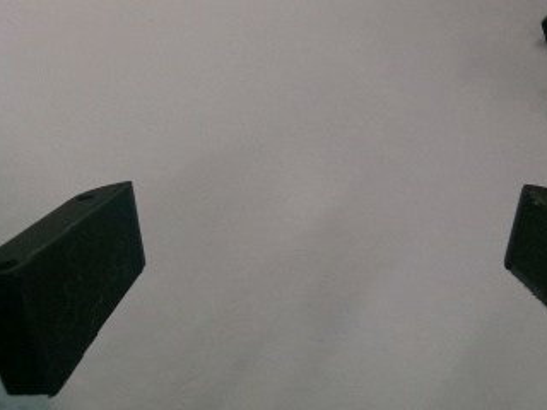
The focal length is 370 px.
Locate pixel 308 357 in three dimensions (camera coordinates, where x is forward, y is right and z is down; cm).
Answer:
(16.9, 1.6, 7.0)

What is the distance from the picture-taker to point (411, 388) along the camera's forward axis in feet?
0.526

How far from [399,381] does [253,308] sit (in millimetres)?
75

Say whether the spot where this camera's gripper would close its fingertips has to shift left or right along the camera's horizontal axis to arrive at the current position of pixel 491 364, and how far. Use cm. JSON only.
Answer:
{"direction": "right", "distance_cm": 8.3}

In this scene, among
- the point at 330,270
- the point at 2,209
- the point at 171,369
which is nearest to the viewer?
the point at 171,369

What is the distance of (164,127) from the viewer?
0.246 meters

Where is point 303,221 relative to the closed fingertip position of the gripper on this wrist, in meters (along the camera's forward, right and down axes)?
(0.096, -0.001, 0.007)

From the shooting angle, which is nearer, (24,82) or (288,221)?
(288,221)

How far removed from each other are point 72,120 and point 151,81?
0.192 ft

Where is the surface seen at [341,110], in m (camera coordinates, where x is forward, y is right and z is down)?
(0.252, 0.047, -0.065)

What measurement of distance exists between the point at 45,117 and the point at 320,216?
0.192 metres

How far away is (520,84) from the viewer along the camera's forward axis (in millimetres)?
263

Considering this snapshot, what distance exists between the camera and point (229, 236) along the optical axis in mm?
203

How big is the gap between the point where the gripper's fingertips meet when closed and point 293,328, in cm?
8.7

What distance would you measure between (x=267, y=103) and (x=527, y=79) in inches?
7.78

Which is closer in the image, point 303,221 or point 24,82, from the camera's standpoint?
point 303,221

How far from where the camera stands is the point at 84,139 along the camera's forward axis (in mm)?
242

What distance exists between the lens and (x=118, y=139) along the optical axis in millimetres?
241

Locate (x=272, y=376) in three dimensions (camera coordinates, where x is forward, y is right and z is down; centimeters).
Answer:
(16.5, 0.0, 7.7)

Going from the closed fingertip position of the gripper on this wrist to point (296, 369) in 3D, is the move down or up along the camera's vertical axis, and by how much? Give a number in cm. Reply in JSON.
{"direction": "down", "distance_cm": 7.2}

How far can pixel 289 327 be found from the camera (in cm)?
17.7

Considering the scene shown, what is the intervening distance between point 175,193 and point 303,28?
7.15 inches

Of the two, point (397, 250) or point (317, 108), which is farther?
point (317, 108)

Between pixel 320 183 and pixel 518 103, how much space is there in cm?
16.4

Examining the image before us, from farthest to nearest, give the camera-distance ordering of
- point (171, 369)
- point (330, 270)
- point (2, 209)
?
point (2, 209), point (330, 270), point (171, 369)

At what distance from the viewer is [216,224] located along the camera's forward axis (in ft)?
0.679

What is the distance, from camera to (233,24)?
30.6cm
